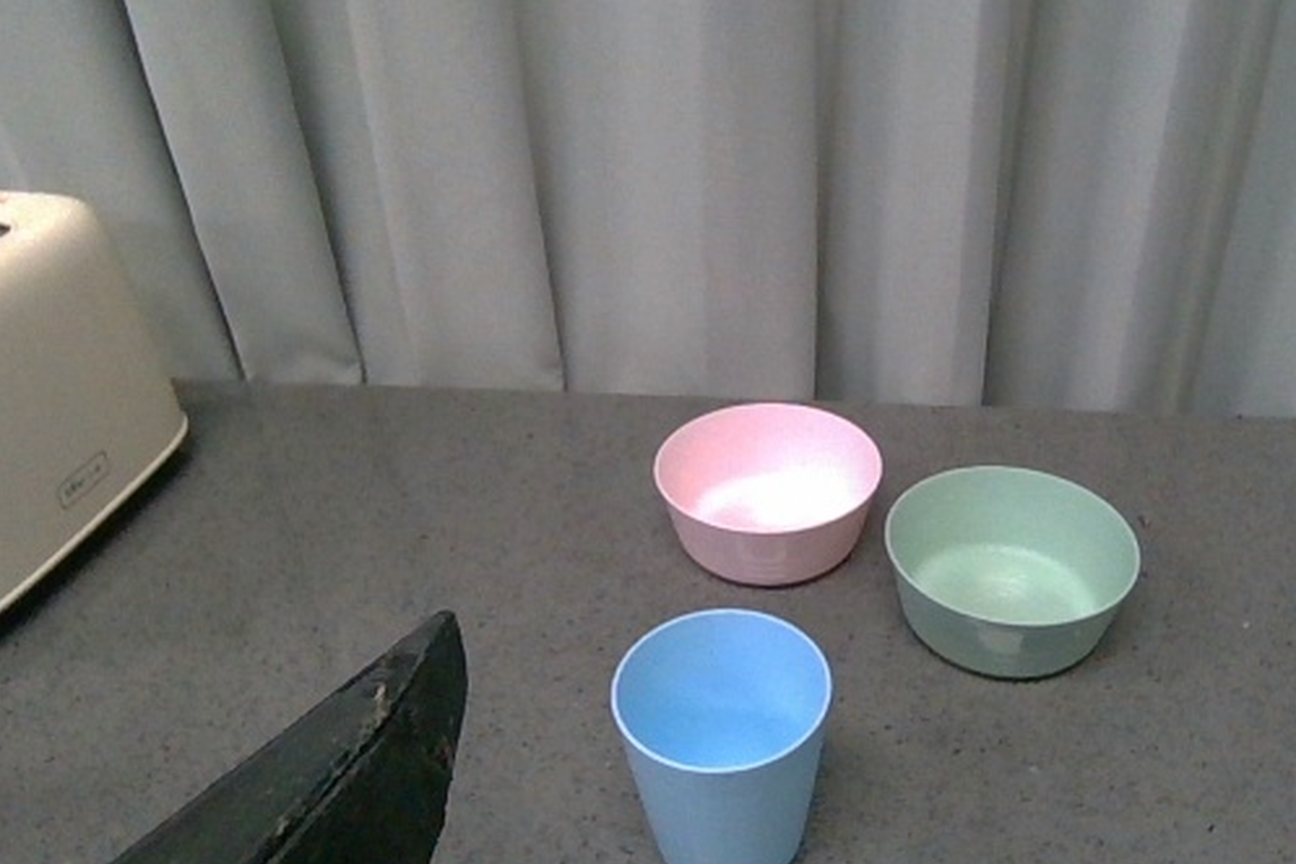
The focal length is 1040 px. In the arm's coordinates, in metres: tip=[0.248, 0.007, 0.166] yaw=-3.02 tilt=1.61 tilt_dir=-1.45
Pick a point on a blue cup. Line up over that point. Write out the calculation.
Blue cup: pixel (722, 693)
Going straight down, the gripper lands: below the picture
Error right in the picture ≈ -0.040 m
Error up in the picture ≈ 0.235 m
Picture right, in the arm's axes = (cos(yaw), sin(yaw)) = (cos(-3.02), sin(-3.02)) = (-0.993, -0.121)
Picture up, in the arm's axes = (-sin(yaw), cos(yaw)) = (0.121, -0.993)
Move = error right × picture right + error up × picture up = -0.040 × (-0.993, -0.121) + 0.235 × (0.121, -0.993) = (0.068, -0.229) m
New position = tip + move = (0.248, 0.007) + (0.068, -0.229) = (0.316, -0.222) m
Distance to move = √(0.068² + (-0.229)²) = 0.239 m
Lined up before moving (within 0.02 m)? 0.239 ≥ 0.02, so no
